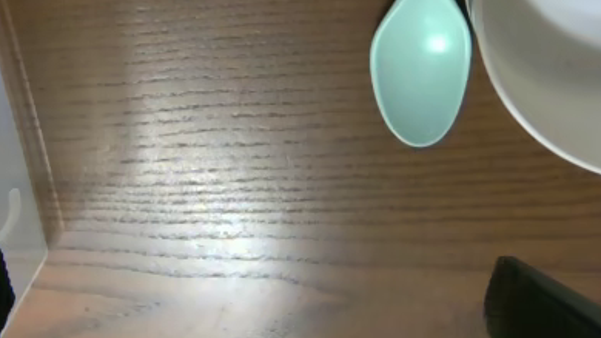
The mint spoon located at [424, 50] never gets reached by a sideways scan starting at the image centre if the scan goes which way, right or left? left
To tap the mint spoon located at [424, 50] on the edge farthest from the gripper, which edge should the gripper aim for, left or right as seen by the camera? right
